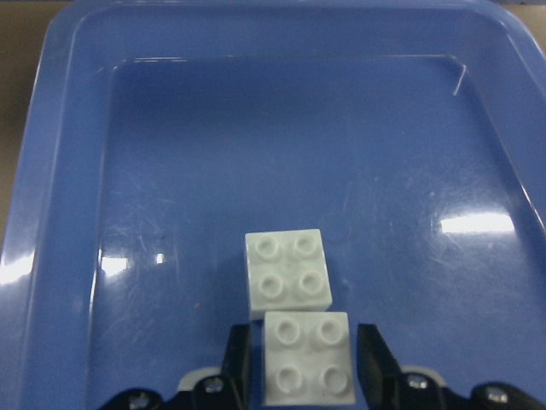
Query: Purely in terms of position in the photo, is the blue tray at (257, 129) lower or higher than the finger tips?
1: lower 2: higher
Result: 2
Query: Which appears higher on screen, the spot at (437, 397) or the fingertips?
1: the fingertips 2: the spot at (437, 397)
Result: 1
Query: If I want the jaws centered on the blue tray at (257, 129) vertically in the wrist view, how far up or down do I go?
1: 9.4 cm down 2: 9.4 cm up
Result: 2
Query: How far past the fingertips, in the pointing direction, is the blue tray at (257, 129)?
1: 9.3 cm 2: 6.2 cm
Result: 2
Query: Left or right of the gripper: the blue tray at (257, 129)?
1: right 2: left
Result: 2
